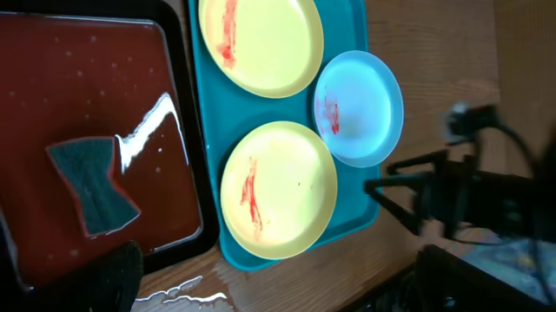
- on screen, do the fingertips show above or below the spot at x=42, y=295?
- The fingertips appear above the spot at x=42, y=295 in the image.
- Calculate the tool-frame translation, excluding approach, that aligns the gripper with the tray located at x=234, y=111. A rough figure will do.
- The gripper should go 6 centimeters left and 4 centimeters down.
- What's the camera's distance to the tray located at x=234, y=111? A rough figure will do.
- Somewhere near 37 centimeters.
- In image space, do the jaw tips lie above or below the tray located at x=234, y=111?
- In the picture, the jaw tips are below the tray located at x=234, y=111.
